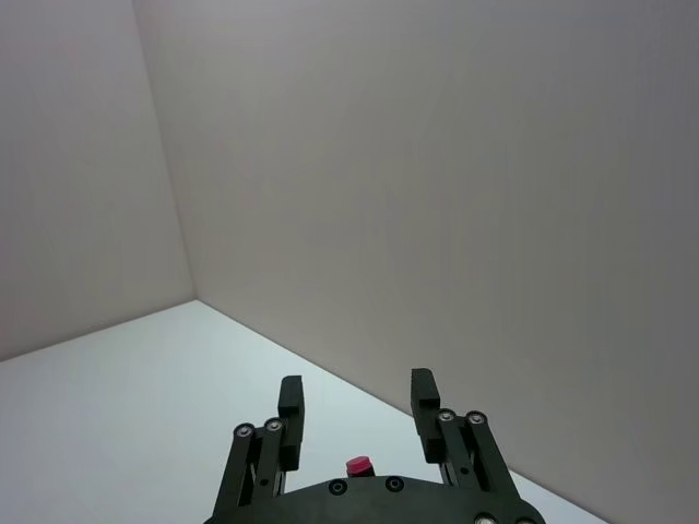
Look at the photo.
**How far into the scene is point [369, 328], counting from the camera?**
Roughly 53.0 cm

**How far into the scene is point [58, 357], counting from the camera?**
Roughly 72.0 cm

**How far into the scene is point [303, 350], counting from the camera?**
Roughly 65.5 cm

